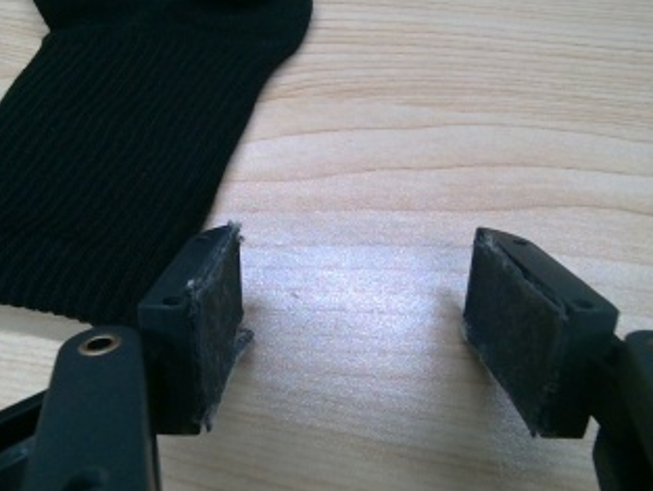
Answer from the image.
camera to the spot at pixel (x=343, y=228) distance pls
[1] 55 mm
[2] 173 mm
[3] 81 mm
[4] 118 mm
Answer:
[4] 118 mm
The spot at pixel (x=144, y=203) is how far from the camera?
[1] 69 mm
[2] 116 mm
Answer:
[2] 116 mm
From the camera's point of view, is the spot at pixel (x=520, y=21) more than 100 mm away?
[1] No
[2] Yes
Answer:
[2] Yes
Please tell me the depth of the spot at pixel (x=476, y=145) as seen from the camera.
[1] 133 mm
[2] 73 mm
Answer:
[1] 133 mm
In this image, is the spot at pixel (x=65, y=448) over 30 mm away from the camera?
[1] No
[2] Yes
Answer:
[2] Yes
What is the distance between the spot at pixel (x=65, y=448) and the spot at pixel (x=361, y=414), measured point to point?
[1] 209 mm
[2] 115 mm
[3] 63 mm
Answer:
[3] 63 mm
what is distance of the spot at pixel (x=361, y=414) to the camera
[1] 44 mm
[2] 20 mm
[3] 95 mm
Answer:
[3] 95 mm
Please tell me the depth of the spot at pixel (x=374, y=469) as seen from the camera.
[1] 158 mm
[2] 276 mm
[3] 90 mm
[4] 483 mm
Answer:
[3] 90 mm
